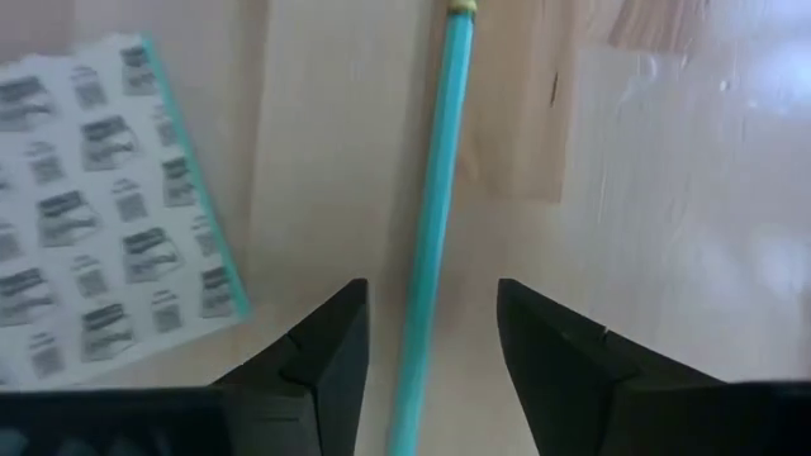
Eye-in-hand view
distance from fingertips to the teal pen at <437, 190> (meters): 0.028
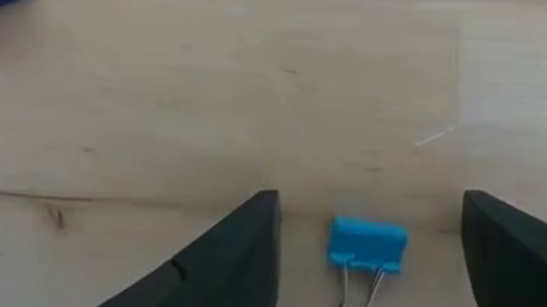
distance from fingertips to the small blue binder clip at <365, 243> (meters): 0.008
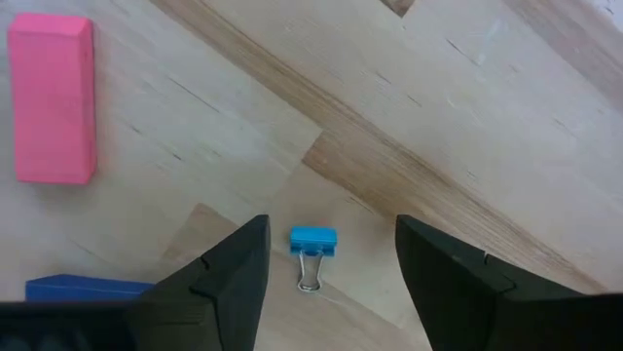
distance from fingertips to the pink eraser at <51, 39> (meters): 0.104
